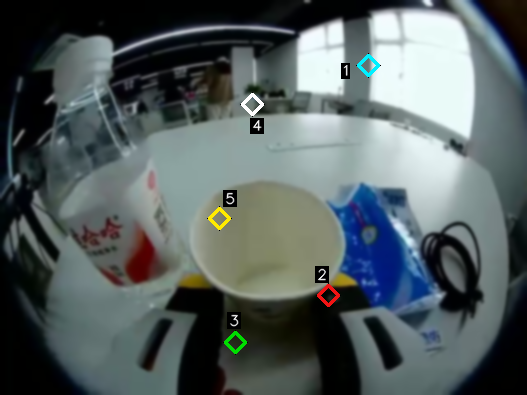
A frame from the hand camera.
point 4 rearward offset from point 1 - 93.7 centimeters
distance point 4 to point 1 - 216.3 centimeters
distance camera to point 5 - 9.2 centimeters
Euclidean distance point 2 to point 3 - 7.4 centimeters
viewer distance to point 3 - 8.6 centimeters
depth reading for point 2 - 7.2 centimeters
